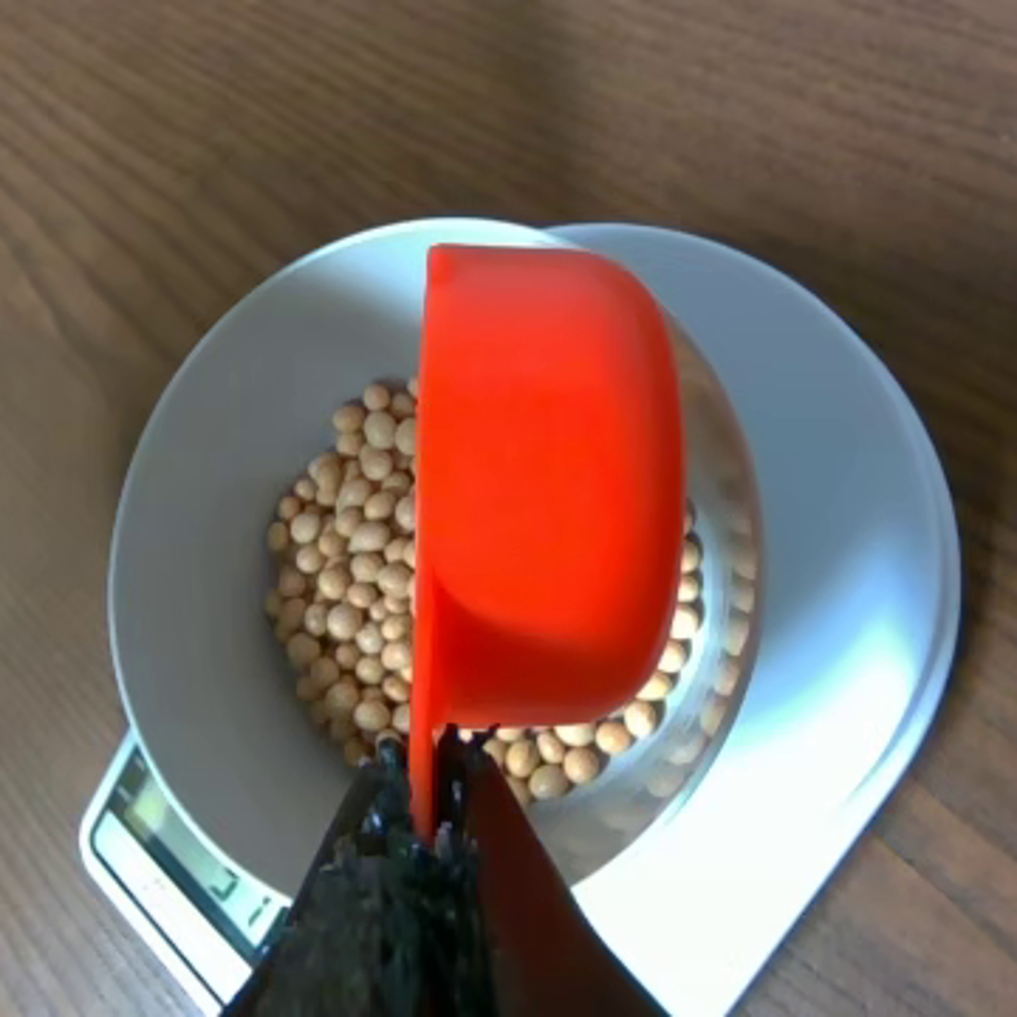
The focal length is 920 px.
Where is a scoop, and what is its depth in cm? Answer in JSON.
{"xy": [552, 447], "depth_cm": 9.3}
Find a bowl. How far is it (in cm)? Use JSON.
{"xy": [317, 334], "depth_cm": 18.3}
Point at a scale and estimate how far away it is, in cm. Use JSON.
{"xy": [696, 902], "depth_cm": 17.9}
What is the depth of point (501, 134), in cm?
25.7
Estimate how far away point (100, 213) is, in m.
0.32
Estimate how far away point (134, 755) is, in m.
0.25
